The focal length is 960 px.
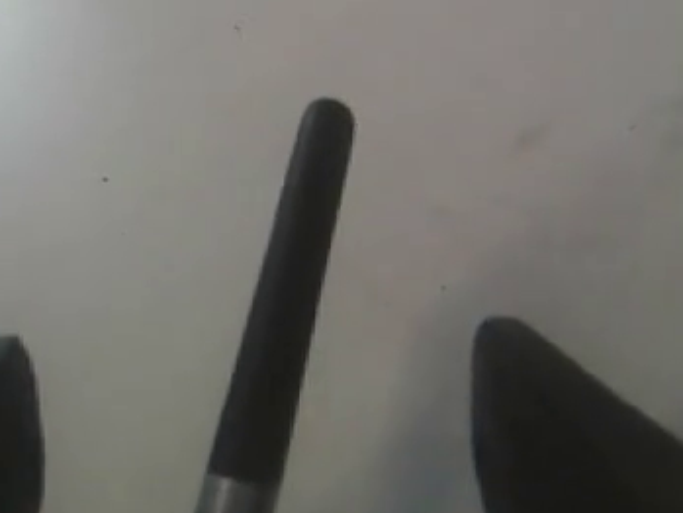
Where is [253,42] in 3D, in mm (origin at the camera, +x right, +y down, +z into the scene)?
(-19, -46, 203)

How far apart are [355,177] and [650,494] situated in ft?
0.34

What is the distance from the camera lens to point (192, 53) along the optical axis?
206mm

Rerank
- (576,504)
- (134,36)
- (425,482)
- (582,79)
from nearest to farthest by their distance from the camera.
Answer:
(576,504), (425,482), (582,79), (134,36)

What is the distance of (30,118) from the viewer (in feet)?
0.69

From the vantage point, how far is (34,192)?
19.8 cm

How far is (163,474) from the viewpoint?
16.0cm

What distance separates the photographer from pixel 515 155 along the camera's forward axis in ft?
0.57

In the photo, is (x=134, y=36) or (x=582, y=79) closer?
(x=582, y=79)

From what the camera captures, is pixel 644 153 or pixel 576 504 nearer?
pixel 576 504

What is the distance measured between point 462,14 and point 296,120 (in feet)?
0.13

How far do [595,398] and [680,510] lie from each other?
0.02 m

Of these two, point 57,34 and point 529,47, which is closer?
point 529,47

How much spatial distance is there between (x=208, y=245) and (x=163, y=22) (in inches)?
2.49

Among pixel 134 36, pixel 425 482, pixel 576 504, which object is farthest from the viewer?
pixel 134 36

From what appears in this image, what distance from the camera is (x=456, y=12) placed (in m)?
0.19

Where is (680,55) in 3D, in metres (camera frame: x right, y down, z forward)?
(0.059, -0.036, 0.176)

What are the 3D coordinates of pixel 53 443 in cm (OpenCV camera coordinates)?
(-5.0, 3.2, 16.8)

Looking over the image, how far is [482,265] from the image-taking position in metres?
0.17

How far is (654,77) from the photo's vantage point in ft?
0.57

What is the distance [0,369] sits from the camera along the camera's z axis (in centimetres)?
11.0

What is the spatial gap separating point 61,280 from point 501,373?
0.329 ft

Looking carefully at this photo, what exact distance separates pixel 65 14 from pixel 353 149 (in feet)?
0.29
